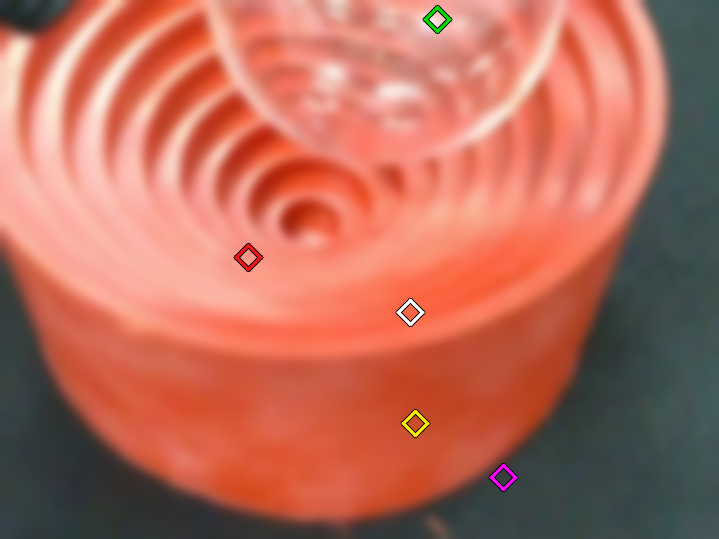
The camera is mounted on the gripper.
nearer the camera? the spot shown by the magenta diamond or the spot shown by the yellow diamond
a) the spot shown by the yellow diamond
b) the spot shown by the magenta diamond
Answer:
a) the spot shown by the yellow diamond
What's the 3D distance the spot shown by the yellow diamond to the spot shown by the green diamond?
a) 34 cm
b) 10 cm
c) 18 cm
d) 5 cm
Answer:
d) 5 cm
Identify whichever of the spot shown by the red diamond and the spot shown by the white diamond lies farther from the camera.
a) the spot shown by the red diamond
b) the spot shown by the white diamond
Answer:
a) the spot shown by the red diamond
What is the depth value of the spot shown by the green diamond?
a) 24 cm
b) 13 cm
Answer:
b) 13 cm
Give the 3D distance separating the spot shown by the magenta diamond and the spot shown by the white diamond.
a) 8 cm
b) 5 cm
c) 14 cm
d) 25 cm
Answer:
b) 5 cm
